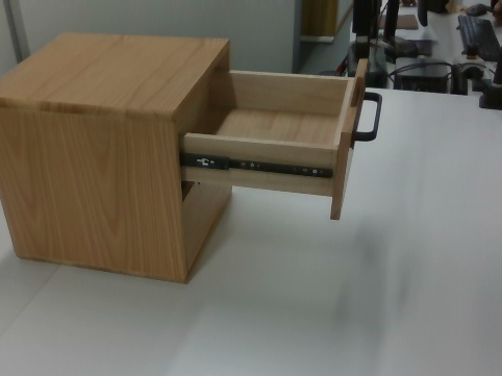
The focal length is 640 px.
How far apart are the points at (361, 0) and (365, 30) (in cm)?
4.4
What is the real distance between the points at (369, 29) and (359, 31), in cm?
1.4
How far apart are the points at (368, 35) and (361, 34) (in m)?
0.014
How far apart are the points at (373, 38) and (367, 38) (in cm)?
10.0
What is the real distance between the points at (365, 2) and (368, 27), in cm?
3.7
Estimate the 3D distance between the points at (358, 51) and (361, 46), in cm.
0.9
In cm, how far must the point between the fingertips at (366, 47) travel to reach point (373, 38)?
4.4
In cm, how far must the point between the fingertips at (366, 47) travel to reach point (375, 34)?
4.5
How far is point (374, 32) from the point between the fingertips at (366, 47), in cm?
4.5
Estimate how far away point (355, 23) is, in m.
0.970
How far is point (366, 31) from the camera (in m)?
0.970
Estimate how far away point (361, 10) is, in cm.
95.9
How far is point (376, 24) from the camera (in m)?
1.071
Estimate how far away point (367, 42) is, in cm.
100.3
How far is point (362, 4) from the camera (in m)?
0.954
